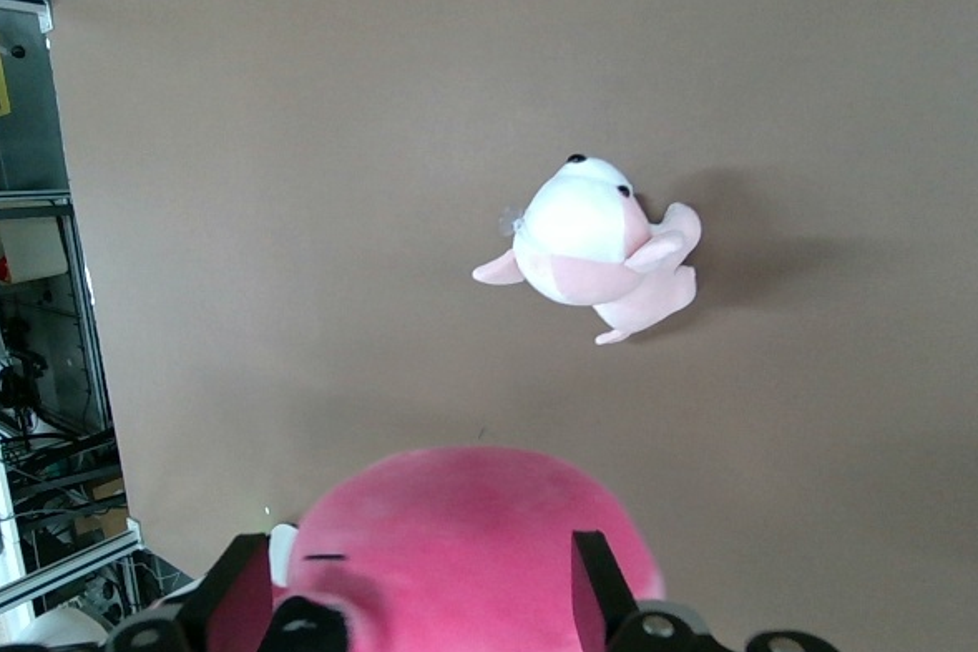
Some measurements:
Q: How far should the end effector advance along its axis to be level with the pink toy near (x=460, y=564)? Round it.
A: ~1 centimeter
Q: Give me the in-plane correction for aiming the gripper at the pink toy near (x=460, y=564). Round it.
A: 1 centimeter right; 1 centimeter down
